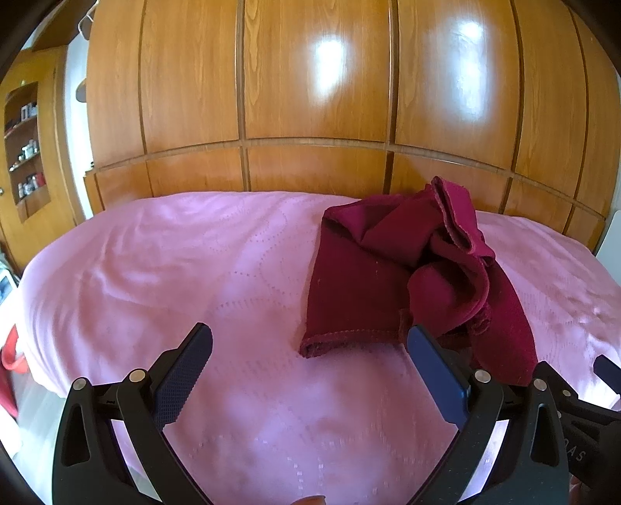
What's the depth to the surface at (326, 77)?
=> 403 millimeters
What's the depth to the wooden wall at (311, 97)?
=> 439 millimeters
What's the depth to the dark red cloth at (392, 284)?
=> 276 millimeters
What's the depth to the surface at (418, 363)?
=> 91 millimeters
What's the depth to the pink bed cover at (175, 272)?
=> 311 millimeters
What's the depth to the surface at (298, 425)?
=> 157 millimeters
